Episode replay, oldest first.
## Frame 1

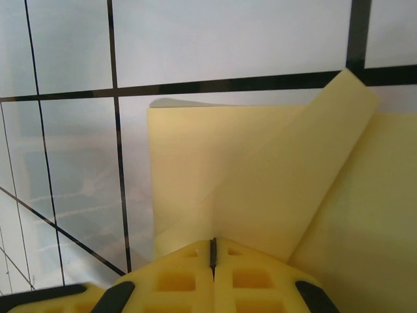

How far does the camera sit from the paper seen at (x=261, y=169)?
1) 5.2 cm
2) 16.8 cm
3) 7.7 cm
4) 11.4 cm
3)
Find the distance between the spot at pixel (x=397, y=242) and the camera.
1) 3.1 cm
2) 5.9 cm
2)
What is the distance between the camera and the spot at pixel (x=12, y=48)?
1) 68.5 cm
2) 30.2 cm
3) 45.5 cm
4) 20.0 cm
4)
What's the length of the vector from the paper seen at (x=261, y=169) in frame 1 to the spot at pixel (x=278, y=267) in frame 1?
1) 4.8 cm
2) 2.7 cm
2)
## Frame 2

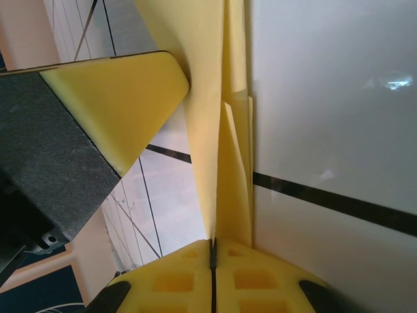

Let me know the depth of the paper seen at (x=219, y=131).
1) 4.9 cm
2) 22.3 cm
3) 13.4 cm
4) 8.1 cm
4)
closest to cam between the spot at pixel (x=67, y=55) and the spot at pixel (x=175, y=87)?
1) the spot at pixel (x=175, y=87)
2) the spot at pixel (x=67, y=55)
1)
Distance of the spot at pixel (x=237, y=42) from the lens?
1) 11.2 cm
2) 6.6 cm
2)
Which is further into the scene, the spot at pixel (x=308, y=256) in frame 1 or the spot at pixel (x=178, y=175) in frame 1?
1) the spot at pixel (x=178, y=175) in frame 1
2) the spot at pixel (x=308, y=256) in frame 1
1)
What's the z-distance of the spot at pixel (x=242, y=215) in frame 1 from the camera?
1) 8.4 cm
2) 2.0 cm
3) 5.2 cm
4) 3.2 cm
1)
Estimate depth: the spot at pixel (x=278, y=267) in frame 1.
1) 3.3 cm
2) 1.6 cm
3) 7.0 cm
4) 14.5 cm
3)
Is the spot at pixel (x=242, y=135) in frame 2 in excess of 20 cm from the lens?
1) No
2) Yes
1)
